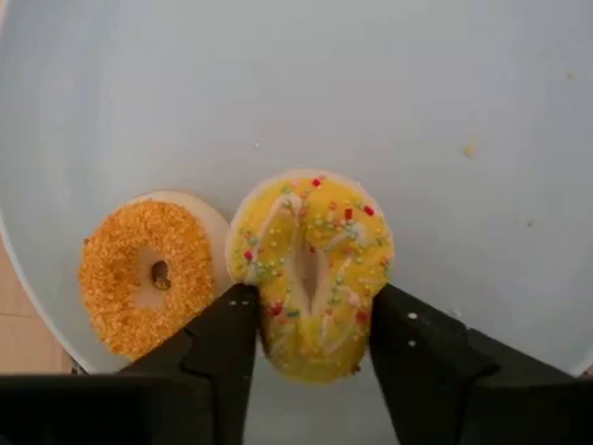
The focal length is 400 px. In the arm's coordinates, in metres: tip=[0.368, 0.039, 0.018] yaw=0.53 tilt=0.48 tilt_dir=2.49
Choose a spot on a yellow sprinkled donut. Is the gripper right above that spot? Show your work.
Yellow sprinkled donut: pixel (307, 267)
Going straight down, the gripper lands at: (311, 293)
Error right in the image ≈ 0.001 m
Error up in the image ≈ 0.008 m
Image right, in the arm's axes = (cos(yaw), sin(yaw)) = (cos(0.53), sin(0.53)) = (0.863, 0.506)
Image up, in the arm's axes = (-sin(yaw), cos(yaw)) = (-0.506, 0.863)
Move = error right × image right + error up × image up = 0.001 × (0.863, 0.506) + 0.008 × (-0.506, 0.863) = (-0.003, 0.007) m
New position = tip + move = (0.368, 0.039) + (-0.003, 0.007) = (0.365, 0.046) m
Distance to move = √((-0.003)² + 0.007²) = 0.008 m
Lined up (within 0.02 m)? 0.008 < 0.02, so yes
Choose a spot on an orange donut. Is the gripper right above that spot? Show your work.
Orange donut: pixel (150, 275)
Going straight down, the gripper lands at: (311, 293)
Error right in the image ≈ -0.042 m
Error up in the image ≈ 0.005 m
Image right, in the arm's axes = (cos(yaw), sin(yaw)) = (cos(0.53), sin(0.53)) = (0.863, 0.506)
Image up, in the arm's axes = (-sin(yaw), cos(yaw)) = (-0.506, 0.863)
Move = error right × image right + error up × image up = -0.042 × (0.863, 0.506) + 0.005 × (-0.506, 0.863) = (-0.039, -0.017) m
New position = tip + move = (0.368, 0.039) + (-0.039, -0.017) = (0.329, 0.022) m
Distance to move = √((-0.039)² + (-0.017)²) = 0.043 m
Lined up (within 0.02 m)? 0.043 ≥ 0.02, so no
